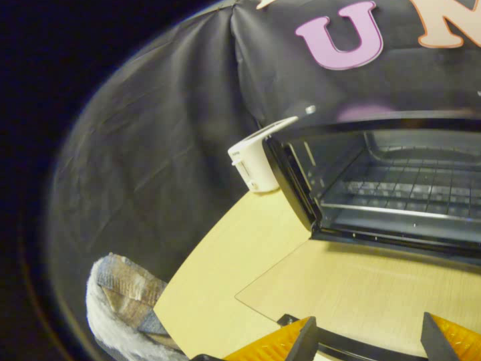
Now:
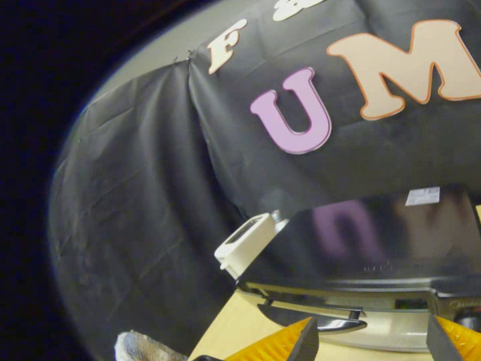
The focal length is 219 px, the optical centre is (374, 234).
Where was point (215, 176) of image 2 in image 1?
[238, 93]
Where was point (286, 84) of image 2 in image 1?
[342, 12]
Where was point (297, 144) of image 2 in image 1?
[340, 61]
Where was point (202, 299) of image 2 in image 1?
[197, 218]
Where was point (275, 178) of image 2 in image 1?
[306, 93]
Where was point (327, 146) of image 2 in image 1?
[373, 64]
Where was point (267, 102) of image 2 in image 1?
[316, 26]
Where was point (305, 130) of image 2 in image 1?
[352, 49]
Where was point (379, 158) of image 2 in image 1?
[426, 83]
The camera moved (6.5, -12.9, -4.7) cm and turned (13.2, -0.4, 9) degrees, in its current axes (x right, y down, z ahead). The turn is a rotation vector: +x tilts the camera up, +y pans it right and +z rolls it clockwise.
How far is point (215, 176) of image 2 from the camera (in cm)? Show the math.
Match in image 1: (238, 93)
Lens distortion: too large to triangulate
Estimated depth ≈ 75.0 cm
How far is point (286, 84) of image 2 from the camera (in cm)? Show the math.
Match in image 1: (342, 12)
Lens distortion: too large to triangulate
Estimated depth ≈ 47.4 cm
